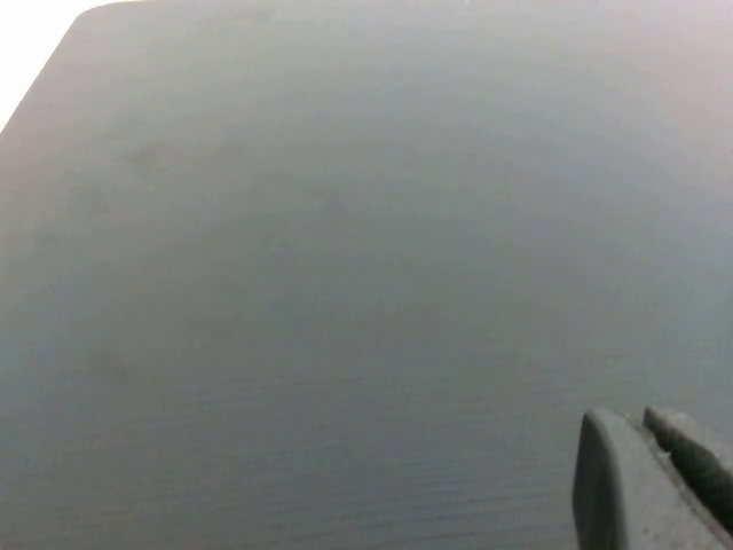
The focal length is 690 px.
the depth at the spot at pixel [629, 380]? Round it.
22 cm.
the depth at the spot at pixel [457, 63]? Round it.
44 cm.
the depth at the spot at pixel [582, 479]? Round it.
11 cm.
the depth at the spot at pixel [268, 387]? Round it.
23 cm.
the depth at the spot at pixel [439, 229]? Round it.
29 cm.
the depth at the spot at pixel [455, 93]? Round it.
40 cm.
